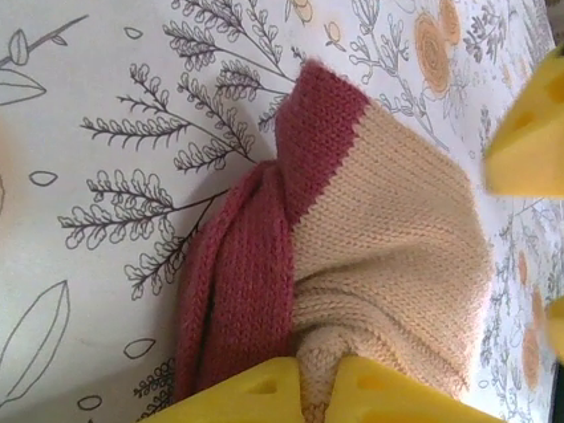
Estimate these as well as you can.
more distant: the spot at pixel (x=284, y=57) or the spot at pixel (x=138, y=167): the spot at pixel (x=284, y=57)
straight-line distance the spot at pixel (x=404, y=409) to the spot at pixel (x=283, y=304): 3 cm
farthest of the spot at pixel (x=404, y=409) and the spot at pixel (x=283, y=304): the spot at pixel (x=283, y=304)
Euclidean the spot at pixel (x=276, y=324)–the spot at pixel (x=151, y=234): 3 cm
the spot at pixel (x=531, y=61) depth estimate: 42 cm
